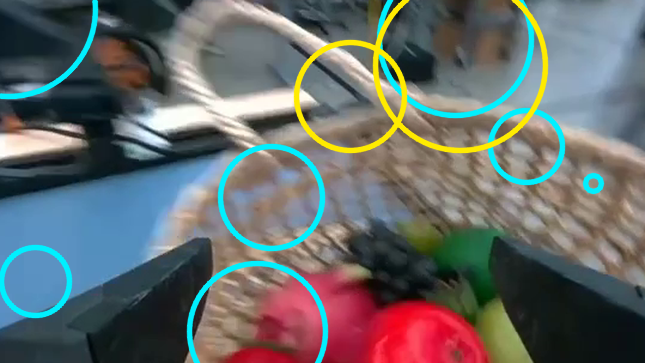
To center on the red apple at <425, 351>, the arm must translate right.
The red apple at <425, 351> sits 20.2 cm from the camera.
